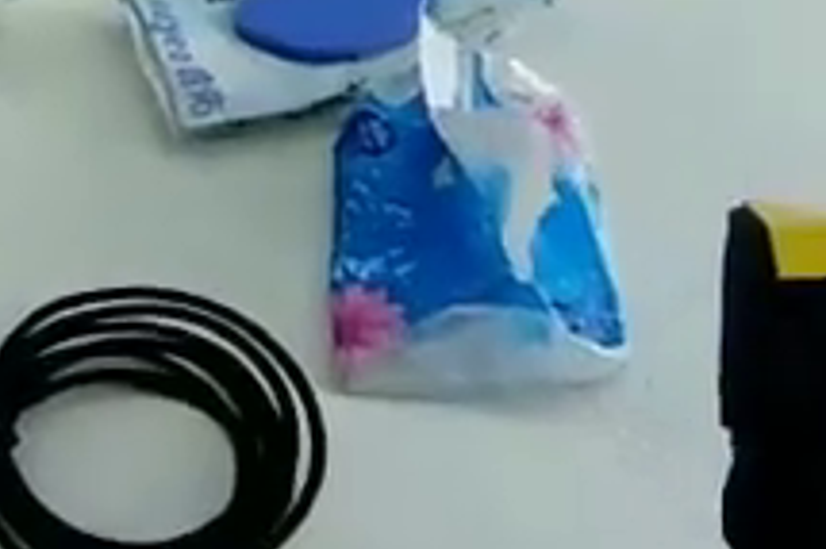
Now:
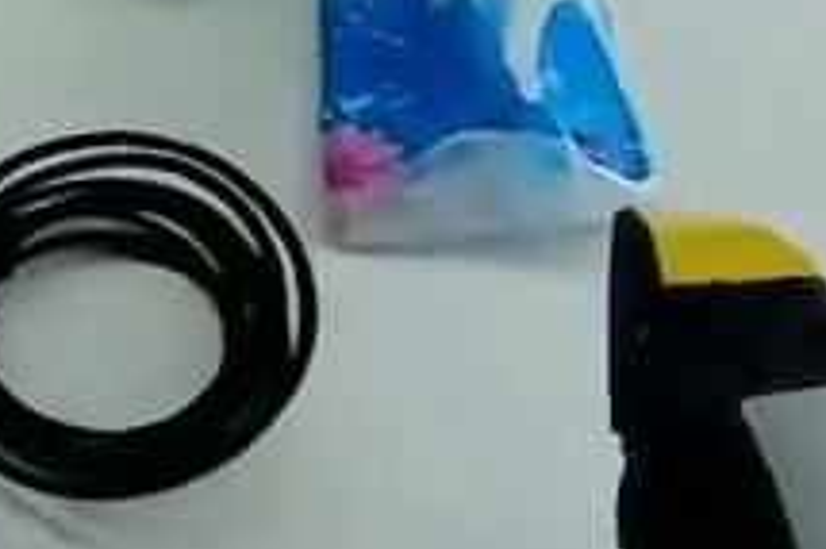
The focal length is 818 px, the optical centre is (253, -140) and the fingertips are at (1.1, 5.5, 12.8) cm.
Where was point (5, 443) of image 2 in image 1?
[38, 547]
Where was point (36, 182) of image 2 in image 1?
[68, 324]
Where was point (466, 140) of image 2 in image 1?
[461, 312]
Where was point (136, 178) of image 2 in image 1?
[160, 325]
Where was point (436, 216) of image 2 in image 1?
[434, 372]
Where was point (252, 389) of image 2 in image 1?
[264, 514]
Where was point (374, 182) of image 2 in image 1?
[378, 339]
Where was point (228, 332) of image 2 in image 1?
[241, 464]
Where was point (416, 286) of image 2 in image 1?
[417, 429]
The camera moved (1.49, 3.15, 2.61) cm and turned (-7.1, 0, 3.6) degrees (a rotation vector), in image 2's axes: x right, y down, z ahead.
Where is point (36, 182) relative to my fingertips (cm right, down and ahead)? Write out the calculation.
In image 1: (68, 324)
Lens distortion: large, but it mostly cancels out here
With the camera's turn undone = (68, 324) rotated by (7.1, 0, -3.6) degrees = (104, 208)
Parallax in x = 104 − 36 = 68 px
Pixels from centre = 104 − 253 = -149 px
Depth = (focal length × move right − pixels from centre × move ahead) / parallax = (818 × 1.49 − (-149) × 2.61) / 68 = (1218.82 − (-388.89)) / 68 = 1607.71 / 68 = 23.6 cm
Right of the camera ≈ -6.8 cm
Down from the camera ≈ 10.2 cm
Offset = (right, down, depth) − fingertips = (-6.8, 10.2, 23.6) − (1.1, 5.5, 12.8) = (-7.9, 4.7, 10.8) cm
If I closed now, would that point be between the fingertips? no
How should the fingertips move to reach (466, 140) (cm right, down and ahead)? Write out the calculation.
In image 1: (461, 312)
Lens distortion: too large to triangulate
Depth ≈ 21.4 cm
Right of the camera ≈ 6.0 cm
Down from the camera ≈ 7.8 cm
Offset = (right, down, depth) − fingertips = (6.0, 7.8, 21.4) − (1.1, 5.5, 12.8) = (4.9, 2.3, 8.6) cm
If I closed now, would that point be between the fingertips? no
